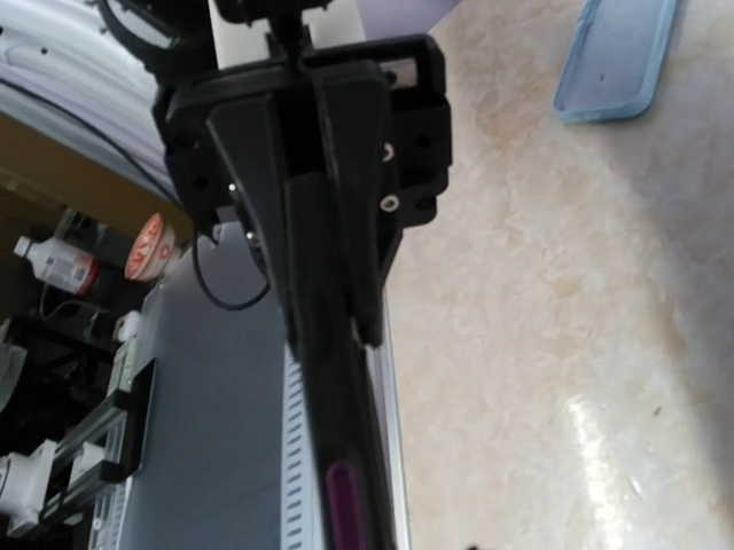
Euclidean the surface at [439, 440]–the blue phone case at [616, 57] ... 28 cm.
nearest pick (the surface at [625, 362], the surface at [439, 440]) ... The surface at [625, 362].
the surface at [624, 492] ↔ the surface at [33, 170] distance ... 168 cm.
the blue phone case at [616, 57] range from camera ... 37 cm.
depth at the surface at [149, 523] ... 60 cm.
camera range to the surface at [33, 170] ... 150 cm.
